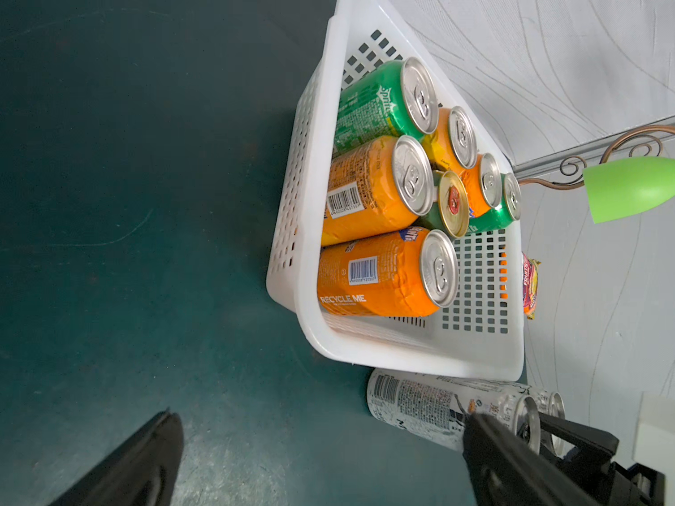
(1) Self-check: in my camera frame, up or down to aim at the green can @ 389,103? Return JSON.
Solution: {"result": "up"}
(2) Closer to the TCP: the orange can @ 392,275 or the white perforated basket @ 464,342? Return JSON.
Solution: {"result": "orange can"}
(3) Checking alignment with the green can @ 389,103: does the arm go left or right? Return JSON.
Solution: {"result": "right"}
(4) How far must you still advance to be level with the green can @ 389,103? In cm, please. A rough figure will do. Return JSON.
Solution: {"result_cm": 18}
